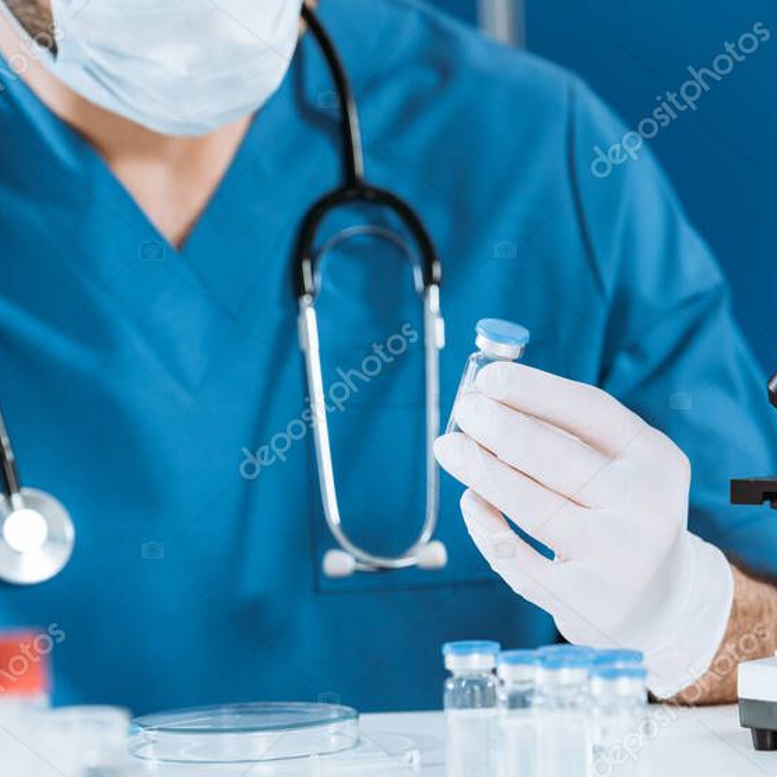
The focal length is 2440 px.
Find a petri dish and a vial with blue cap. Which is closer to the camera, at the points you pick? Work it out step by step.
Petri dish: pixel (246, 731), depth ≈ 101.5 cm
Vial with blue cap: pixel (618, 746), depth ≈ 90.0 cm
Compare the depths: 90.0 < 101.5
Answer: vial with blue cap
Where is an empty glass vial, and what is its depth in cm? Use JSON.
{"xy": [517, 731], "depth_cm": 90.6}
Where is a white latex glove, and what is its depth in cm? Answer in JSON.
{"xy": [589, 520], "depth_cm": 107.4}
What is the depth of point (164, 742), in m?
1.02
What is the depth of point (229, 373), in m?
1.26
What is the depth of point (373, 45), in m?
1.33
